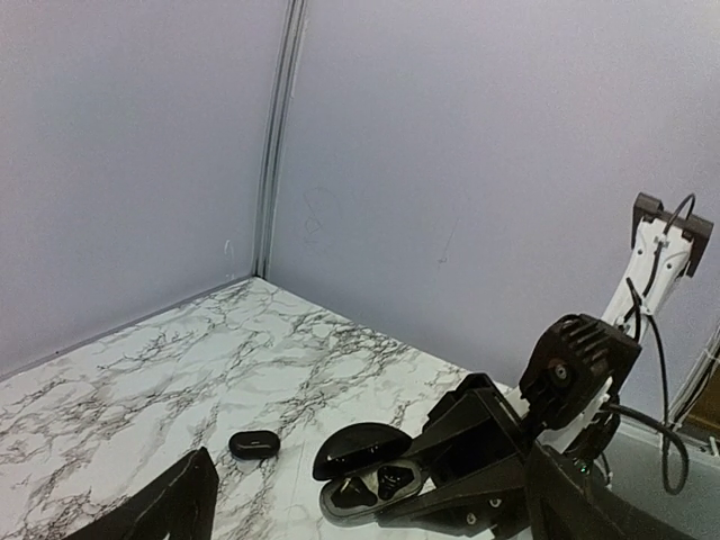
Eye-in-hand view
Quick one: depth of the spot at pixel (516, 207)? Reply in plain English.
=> From the viewpoint of this photo, the spot at pixel (516, 207) is 25.3in away.
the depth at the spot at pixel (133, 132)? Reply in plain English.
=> The spot at pixel (133, 132) sits 21.2in from the camera.
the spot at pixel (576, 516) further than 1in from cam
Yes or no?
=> yes
